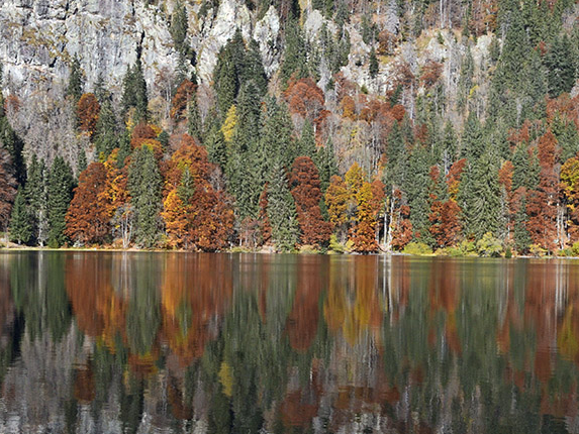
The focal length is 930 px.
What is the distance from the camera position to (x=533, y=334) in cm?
3717

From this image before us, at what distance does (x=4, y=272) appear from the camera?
72556 millimetres

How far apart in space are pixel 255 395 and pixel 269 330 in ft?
40.8

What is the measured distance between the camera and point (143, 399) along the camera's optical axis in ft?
76.6

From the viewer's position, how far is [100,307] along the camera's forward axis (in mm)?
44714

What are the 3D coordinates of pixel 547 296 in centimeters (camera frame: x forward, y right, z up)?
(5643, 1530, -476)

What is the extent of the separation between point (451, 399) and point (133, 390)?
828 centimetres

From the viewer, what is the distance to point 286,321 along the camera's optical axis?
1578 inches

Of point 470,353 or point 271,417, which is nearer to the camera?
point 271,417

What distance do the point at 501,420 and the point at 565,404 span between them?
284 cm

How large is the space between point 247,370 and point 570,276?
58.9 meters

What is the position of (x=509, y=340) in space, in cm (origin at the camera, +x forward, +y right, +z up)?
(3511, 816, -462)

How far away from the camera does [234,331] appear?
36.2 metres

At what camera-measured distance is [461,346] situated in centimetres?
3292

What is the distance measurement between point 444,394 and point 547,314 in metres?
22.1

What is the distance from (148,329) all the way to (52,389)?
12384 millimetres

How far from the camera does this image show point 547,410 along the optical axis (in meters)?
23.1

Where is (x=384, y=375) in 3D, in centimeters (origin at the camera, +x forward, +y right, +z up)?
(2722, 275, -464)

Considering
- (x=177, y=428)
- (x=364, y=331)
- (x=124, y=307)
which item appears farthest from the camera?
(x=124, y=307)

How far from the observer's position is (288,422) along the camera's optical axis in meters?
21.4

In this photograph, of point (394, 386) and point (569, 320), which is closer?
point (394, 386)

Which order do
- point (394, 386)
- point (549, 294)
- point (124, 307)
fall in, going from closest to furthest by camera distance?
point (394, 386), point (124, 307), point (549, 294)

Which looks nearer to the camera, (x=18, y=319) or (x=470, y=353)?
(x=470, y=353)
